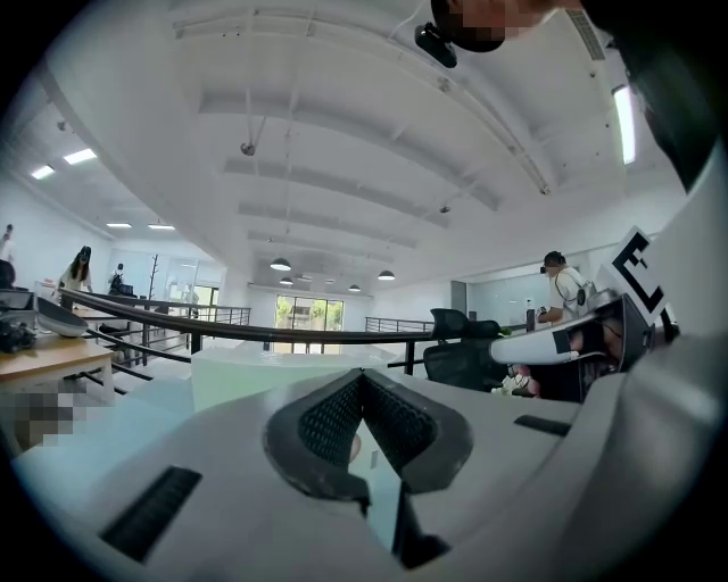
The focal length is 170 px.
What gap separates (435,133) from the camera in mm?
1944

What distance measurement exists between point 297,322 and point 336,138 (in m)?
6.162

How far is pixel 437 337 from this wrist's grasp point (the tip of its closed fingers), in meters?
0.944

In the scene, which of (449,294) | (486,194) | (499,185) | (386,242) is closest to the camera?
(499,185)

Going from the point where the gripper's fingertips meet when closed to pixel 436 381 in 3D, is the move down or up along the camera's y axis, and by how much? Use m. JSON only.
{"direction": "down", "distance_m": 0.408}

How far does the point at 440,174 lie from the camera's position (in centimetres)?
249.9

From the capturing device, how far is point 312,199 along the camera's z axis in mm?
3819

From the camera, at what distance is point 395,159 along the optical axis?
8.691 feet

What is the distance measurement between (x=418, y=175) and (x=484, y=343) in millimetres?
3168

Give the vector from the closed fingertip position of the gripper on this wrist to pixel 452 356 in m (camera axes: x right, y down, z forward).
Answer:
(0.518, 0.344, 0.760)

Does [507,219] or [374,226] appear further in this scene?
[374,226]

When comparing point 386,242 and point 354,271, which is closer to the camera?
point 386,242

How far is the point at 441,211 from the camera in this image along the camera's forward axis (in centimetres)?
262.9

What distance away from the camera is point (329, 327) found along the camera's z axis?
7.050 m

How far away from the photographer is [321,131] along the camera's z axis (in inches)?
82.64

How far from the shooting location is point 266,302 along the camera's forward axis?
21.053 ft

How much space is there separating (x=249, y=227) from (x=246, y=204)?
1.126 m

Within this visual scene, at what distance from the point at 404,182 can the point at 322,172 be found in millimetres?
1697

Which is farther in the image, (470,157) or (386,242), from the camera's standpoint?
(386,242)

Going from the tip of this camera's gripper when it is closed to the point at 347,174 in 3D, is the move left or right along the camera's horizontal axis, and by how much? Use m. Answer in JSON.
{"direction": "left", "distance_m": 0.254}

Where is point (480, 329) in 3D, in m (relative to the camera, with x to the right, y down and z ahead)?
(1.191, 0.418, 1.466)

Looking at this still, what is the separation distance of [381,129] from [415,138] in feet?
1.795

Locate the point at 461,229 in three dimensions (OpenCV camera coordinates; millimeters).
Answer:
(2771, -1581, 4168)

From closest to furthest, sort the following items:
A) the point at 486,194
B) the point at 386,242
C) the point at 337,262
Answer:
1. the point at 486,194
2. the point at 386,242
3. the point at 337,262

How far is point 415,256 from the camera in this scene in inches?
232.57

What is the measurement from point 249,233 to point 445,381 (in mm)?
6382

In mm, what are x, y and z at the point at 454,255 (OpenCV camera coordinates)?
(2656, -890, 4426)
